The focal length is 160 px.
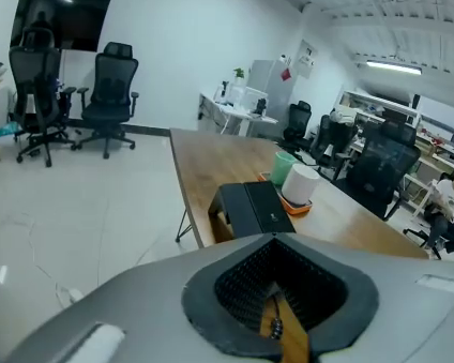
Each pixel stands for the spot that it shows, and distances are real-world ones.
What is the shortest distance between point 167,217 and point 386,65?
12.065 ft

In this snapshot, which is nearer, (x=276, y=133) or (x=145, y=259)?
(x=145, y=259)

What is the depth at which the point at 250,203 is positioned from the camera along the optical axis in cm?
28.3

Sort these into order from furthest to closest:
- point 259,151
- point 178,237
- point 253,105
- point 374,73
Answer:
point 374,73 → point 253,105 → point 178,237 → point 259,151

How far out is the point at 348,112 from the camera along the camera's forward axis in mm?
1324

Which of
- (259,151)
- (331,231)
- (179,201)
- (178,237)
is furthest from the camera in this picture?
(179,201)

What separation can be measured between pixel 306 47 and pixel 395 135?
2.037 m

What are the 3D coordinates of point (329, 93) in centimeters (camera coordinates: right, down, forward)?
(198.1, -171.0, 243.6)

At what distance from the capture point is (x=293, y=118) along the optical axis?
91.77 inches

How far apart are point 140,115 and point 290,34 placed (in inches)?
99.46

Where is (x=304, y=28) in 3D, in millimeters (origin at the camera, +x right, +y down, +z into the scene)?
(1061, -2309, 1554)

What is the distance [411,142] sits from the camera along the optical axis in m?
0.682

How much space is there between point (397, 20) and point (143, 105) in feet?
11.516

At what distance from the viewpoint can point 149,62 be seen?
158.1 centimetres

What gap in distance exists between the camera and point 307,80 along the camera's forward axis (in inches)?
83.22

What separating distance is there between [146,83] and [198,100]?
0.702 m

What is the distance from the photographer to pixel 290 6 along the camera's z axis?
4.713 ft

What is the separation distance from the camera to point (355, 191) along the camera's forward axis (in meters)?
1.026

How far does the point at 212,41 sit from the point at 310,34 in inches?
62.76

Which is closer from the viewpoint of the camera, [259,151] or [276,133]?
[259,151]

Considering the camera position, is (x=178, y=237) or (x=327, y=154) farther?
(x=327, y=154)

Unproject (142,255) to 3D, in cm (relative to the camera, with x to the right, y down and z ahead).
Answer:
(-48.5, 42.1, 89.7)

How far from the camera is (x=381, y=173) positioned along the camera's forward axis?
912mm
